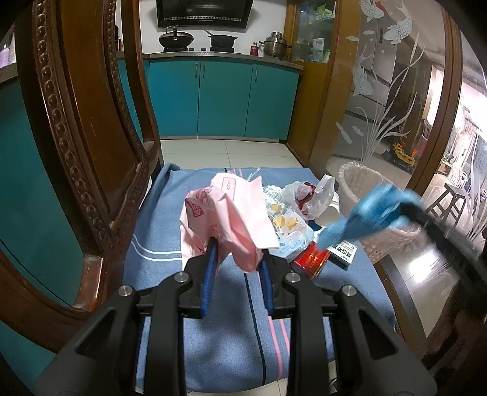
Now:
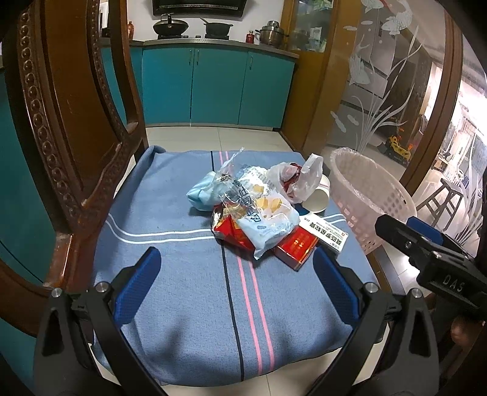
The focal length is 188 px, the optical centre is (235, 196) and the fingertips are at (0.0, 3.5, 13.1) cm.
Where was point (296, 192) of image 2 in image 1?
[310, 210]
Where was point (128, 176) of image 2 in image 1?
[147, 195]
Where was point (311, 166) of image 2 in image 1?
[325, 186]
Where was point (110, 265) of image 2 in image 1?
[135, 283]
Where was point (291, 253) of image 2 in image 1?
[306, 267]
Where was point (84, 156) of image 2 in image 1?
[109, 178]
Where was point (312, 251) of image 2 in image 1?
[325, 264]
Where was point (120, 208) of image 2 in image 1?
[141, 226]
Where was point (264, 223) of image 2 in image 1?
[282, 240]
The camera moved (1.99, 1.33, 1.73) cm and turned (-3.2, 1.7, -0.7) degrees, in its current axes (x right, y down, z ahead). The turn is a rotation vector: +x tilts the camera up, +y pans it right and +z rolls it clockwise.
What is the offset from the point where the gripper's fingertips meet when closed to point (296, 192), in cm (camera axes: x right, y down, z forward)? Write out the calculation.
In image 1: (310, 210)
Lens distortion: small
Corrected for the turn = (310, 210) rotated by (3.2, -1.7, 0.7) degrees = (303, 200)
Parallax in y = 200 - 192 = 8 px, too small to triangulate
Estimated depth: about 27.3 cm
Right of the camera: about 9.2 cm
Down from the camera: about -0.6 cm
From the fingertips = (right, down, depth) - fingertips = (9.2, -0.6, 27.3) - (0.0, 3.5, 13.1) = (9.2, -4.1, 14.2) cm
Would closing now pinch that exact spot? no
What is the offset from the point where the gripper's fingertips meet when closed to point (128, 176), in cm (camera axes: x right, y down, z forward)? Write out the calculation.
In image 1: (147, 195)
Lens distortion: too large to triangulate
Estimated depth: about 28.7 cm
Right of the camera: about -18.8 cm
Down from the camera: about -3.4 cm
From the fingertips = (right, down, depth) - fingertips = (-18.8, -3.4, 28.7) - (0.0, 3.5, 13.1) = (-18.8, -6.9, 15.6) cm
Would closing now pinch that exact spot? no
